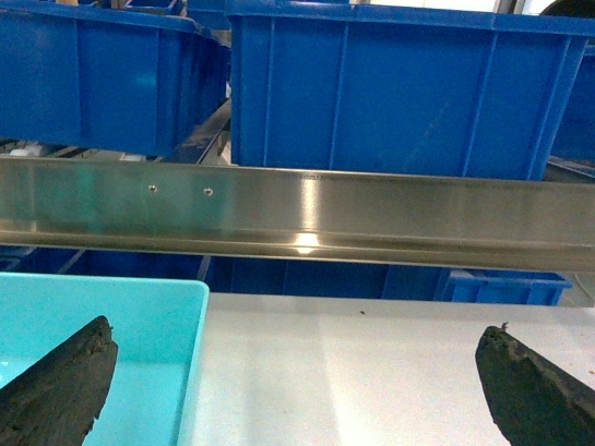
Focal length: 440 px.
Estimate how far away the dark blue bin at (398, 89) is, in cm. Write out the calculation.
True size ≈ 31.9 cm
Edges: (232, 81), (567, 98)
Apparent size = √((567 − 232)² + (98 − 81)²) = 335 px
Distance from the camera = focal length × true size / apparent size = 440 × 31.9 / 335 = 41.9 cm
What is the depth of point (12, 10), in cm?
51.6
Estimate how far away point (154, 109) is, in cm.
56.2
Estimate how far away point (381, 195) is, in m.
0.445
